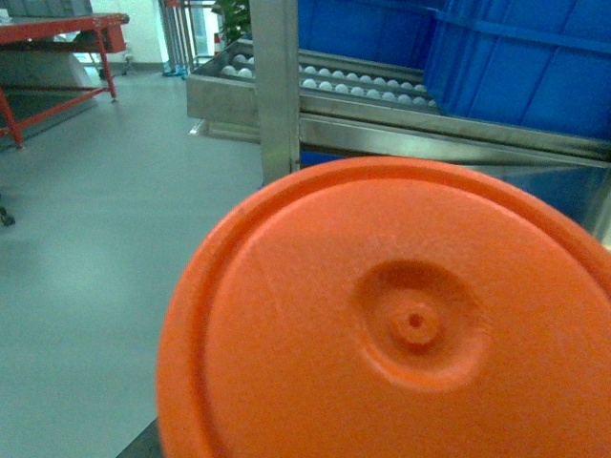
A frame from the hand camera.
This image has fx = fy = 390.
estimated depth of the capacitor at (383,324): 7.2cm.
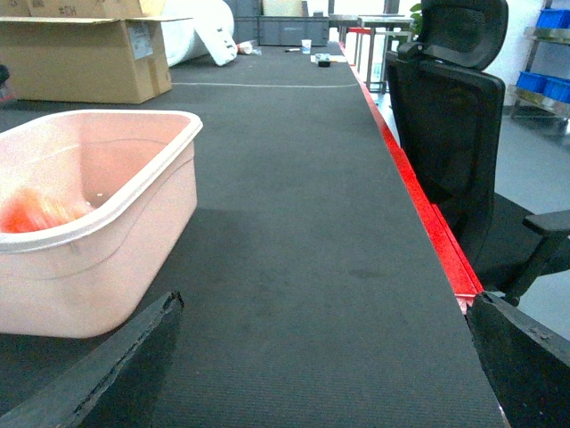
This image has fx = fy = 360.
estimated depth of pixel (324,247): 49.0cm.
